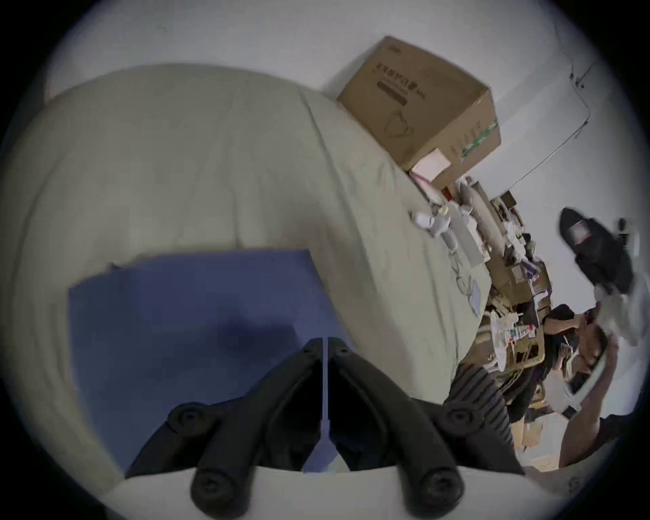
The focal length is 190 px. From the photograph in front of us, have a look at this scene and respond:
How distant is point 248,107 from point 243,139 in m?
0.155

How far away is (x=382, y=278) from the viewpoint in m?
0.264

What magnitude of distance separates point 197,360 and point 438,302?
38.9cm

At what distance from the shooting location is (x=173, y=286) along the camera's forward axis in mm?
121

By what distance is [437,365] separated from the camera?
250 millimetres

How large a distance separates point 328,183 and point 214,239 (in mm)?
209

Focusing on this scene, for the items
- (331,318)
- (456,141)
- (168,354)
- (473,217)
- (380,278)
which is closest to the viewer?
(168,354)

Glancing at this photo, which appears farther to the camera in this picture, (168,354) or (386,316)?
(386,316)

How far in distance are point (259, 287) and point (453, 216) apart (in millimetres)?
762

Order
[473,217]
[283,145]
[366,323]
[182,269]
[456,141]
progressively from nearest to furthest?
[182,269] < [366,323] < [283,145] < [456,141] < [473,217]

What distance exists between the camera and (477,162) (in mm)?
730

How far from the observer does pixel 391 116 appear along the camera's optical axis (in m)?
0.612

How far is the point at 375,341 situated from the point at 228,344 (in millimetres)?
157

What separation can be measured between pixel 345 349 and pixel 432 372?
0.811 ft

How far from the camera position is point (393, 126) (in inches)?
24.32

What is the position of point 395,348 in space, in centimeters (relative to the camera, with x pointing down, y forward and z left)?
(11.1, 21.8, -8.9)

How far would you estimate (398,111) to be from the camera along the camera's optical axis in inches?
22.96

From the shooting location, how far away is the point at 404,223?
39.9 cm

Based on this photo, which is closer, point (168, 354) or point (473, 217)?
point (168, 354)

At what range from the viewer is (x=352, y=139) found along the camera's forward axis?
0.501 m

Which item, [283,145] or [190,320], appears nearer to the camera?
[190,320]

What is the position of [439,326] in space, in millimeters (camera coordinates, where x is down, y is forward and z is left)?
(119, 297, -207)

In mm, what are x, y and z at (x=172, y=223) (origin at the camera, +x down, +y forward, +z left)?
(-36, 144, 146)
